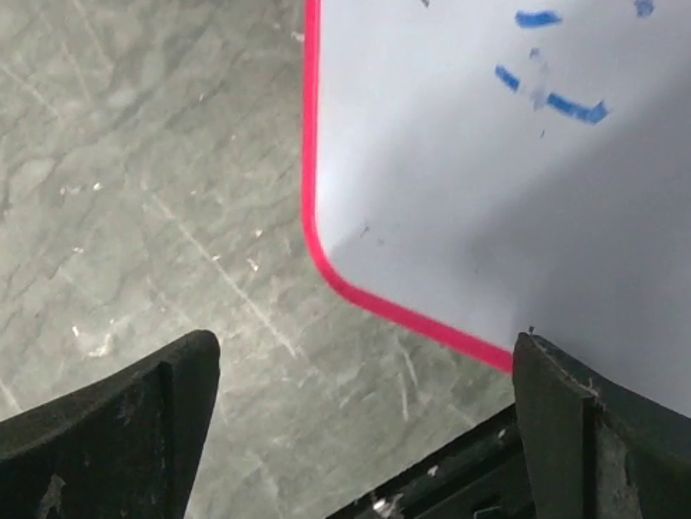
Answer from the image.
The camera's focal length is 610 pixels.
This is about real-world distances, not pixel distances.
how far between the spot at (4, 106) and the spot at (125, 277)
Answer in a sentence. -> The segment joining the spot at (4, 106) and the spot at (125, 277) has a length of 67 millimetres.
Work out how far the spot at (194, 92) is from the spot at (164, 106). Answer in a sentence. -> The vector from the spot at (194, 92) to the spot at (164, 106) has a length of 11 millimetres.
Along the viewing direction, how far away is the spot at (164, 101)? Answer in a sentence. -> From where the picture was taken, the spot at (164, 101) is about 210 millimetres away.
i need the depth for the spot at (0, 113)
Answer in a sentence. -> The spot at (0, 113) is at a depth of 205 millimetres.
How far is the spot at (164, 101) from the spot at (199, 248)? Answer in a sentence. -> In the real scene, the spot at (164, 101) and the spot at (199, 248) are separated by 53 millimetres, point to point.
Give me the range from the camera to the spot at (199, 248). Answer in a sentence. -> As far as I can tell, the spot at (199, 248) is 229 millimetres from the camera.
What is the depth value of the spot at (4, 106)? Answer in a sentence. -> The distance from the camera to the spot at (4, 106) is 204 millimetres.
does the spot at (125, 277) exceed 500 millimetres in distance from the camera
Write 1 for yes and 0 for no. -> 0
